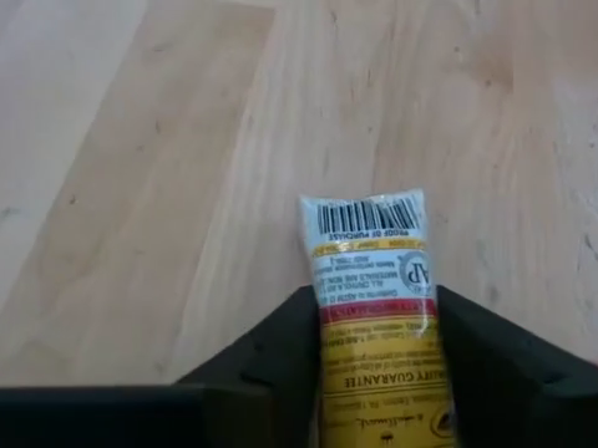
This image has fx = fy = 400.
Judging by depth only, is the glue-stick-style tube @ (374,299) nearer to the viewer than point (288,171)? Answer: yes
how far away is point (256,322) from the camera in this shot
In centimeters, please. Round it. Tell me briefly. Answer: 11 centimeters from the camera.
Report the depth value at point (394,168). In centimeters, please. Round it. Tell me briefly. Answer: Depth: 13 centimeters.
